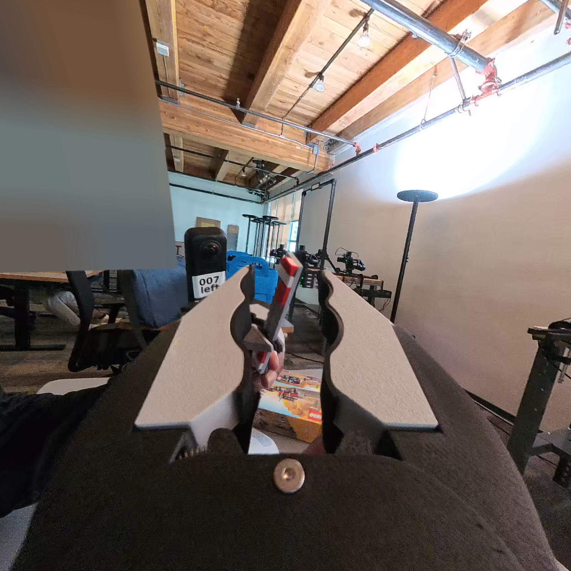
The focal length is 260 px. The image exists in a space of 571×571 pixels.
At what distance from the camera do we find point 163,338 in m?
0.087

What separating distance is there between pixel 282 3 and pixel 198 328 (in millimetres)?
3751

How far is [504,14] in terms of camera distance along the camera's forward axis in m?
2.122

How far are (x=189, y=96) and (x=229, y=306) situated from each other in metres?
5.373

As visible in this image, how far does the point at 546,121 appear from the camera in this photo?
2.064 m

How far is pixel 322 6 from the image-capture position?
225.7 cm

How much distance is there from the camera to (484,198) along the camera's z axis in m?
2.444

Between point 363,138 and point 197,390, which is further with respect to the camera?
point 363,138

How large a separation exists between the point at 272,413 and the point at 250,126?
5043 millimetres

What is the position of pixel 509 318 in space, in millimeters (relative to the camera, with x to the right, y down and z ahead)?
(1905, 288, 2183)

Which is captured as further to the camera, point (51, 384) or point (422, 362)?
point (51, 384)

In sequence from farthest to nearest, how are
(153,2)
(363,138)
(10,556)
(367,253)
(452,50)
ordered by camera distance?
(363,138) > (367,253) > (153,2) > (452,50) > (10,556)

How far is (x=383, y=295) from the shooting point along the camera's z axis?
9.936 feet

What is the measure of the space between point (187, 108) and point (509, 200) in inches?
180.72

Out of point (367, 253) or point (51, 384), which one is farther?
point (367, 253)

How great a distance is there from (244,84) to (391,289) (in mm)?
3665

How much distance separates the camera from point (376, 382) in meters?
0.072

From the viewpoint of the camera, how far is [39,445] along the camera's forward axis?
338 millimetres

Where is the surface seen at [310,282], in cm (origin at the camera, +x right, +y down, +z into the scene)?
(28.5, -1.6, 295.0)

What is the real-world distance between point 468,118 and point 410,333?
7.601ft

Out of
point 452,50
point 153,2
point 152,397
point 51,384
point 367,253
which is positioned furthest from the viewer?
point 367,253

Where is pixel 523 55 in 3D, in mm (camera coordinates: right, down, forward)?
(2029, -1949, 2279)

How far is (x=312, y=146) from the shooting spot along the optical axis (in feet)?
16.593
